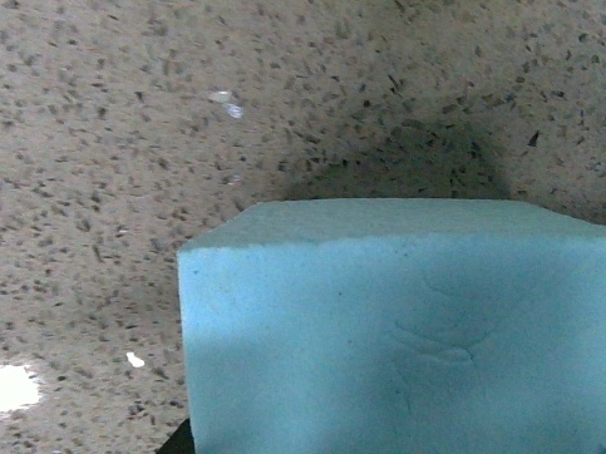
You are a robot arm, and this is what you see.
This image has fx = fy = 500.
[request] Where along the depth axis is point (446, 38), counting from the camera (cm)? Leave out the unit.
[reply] 10.6
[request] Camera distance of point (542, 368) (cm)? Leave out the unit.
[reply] 6.1
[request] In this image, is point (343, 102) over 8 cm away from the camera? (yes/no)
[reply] Yes.
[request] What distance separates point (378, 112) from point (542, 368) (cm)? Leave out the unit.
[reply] 6.7
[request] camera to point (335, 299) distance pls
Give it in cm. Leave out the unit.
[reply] 6.2
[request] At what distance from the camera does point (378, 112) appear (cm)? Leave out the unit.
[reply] 11.0
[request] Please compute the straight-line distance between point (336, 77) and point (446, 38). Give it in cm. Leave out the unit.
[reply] 2.5
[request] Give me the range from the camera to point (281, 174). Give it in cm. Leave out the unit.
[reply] 11.4
